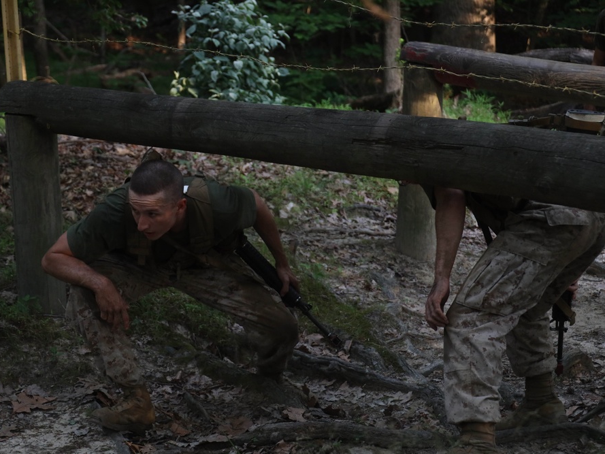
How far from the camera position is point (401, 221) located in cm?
699

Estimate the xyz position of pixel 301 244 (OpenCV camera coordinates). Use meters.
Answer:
(-0.01, 0.16, 6.88)

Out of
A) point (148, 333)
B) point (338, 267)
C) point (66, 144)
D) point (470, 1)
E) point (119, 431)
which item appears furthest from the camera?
point (470, 1)

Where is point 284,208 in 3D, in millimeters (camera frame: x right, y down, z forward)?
(-179, -187, 7584)

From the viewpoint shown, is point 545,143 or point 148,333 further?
point 148,333

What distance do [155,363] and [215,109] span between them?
1820mm

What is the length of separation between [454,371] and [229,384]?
6.05 feet

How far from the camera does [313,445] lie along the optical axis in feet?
12.2

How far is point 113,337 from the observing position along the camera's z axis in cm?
397

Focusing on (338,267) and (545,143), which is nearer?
(545,143)

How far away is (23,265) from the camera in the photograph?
481 centimetres

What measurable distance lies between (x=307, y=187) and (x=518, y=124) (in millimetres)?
4714

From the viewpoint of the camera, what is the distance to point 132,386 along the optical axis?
3.98 metres

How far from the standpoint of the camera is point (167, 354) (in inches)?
194

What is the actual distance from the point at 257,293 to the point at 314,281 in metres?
1.71

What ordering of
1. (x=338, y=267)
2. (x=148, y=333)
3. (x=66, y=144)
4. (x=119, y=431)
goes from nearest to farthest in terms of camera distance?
(x=119, y=431) < (x=148, y=333) < (x=338, y=267) < (x=66, y=144)

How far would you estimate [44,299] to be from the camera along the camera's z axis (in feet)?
16.0

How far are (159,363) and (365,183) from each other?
448 cm

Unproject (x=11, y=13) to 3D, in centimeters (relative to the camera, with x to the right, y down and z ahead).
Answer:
(-184, -134, 473)

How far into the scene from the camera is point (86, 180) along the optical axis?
7.22m

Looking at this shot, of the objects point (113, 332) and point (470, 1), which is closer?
point (113, 332)

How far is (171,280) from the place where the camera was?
418 centimetres

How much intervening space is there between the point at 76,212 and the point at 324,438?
12.1ft
